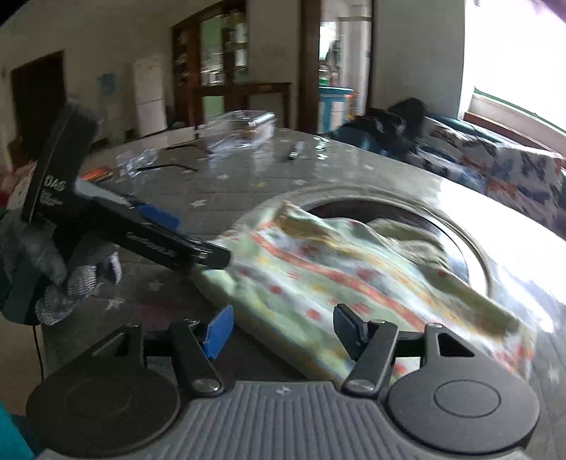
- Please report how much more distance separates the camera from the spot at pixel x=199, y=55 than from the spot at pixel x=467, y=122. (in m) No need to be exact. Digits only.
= 2.5
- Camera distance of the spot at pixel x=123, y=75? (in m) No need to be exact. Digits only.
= 3.5
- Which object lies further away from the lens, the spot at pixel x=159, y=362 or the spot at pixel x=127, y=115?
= spot at pixel x=127, y=115
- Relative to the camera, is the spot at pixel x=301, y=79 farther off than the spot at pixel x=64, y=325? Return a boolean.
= true
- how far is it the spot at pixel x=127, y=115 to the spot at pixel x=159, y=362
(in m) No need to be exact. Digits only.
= 5.5
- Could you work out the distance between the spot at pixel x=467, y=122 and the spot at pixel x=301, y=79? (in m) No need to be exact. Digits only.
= 1.8
